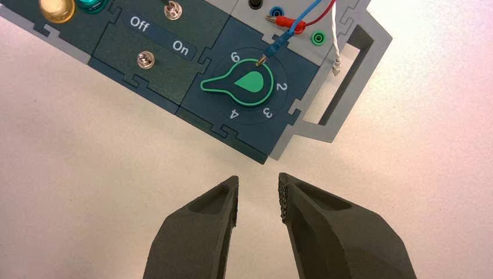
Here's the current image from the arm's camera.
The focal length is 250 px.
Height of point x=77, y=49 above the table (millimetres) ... 87
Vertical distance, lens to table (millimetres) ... 329
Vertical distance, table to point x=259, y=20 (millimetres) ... 88
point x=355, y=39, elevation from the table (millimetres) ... 77
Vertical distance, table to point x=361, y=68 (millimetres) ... 88
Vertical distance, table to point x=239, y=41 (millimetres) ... 87
